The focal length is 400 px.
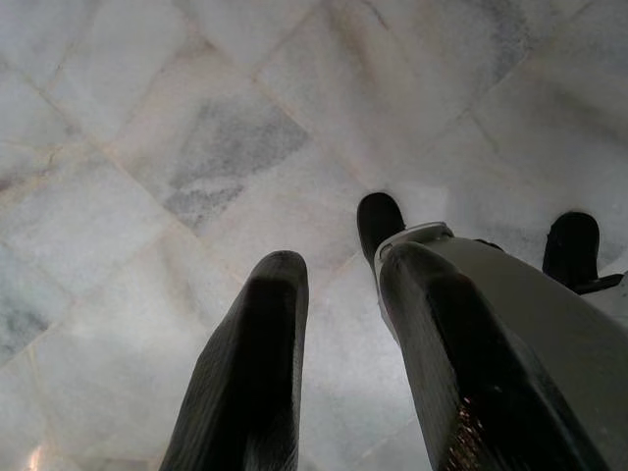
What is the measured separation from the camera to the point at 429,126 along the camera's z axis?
2.052 feet

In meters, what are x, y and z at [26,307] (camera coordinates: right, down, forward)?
(-0.524, 0.133, 0.713)

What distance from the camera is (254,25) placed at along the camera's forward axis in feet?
2.075

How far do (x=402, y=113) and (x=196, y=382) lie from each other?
2.041ft

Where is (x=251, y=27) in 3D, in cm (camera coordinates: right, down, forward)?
(-10.5, -32.9, 63.3)

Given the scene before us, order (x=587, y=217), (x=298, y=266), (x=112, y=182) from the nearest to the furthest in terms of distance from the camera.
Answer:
(x=298, y=266)
(x=587, y=217)
(x=112, y=182)

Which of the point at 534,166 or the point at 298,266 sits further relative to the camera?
the point at 534,166

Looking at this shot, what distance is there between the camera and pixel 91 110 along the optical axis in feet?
2.199

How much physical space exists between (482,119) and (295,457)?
0.645 metres

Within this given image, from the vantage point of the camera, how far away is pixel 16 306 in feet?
2.347

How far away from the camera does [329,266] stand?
0.658 meters

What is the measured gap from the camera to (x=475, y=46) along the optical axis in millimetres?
610

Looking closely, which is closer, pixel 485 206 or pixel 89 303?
pixel 485 206

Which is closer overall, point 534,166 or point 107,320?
point 534,166

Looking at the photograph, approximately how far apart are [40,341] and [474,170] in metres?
0.811

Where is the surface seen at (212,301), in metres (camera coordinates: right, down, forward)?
(-0.179, 0.116, 0.680)

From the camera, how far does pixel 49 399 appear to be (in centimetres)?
72.4

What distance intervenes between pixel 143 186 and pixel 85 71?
21.7cm

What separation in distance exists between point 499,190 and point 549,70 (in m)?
0.195

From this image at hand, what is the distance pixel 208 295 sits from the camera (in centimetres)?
68.0

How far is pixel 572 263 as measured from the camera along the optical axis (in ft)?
1.936

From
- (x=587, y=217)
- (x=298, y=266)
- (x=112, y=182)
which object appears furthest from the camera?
(x=112, y=182)

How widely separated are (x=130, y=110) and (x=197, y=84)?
12.3 centimetres
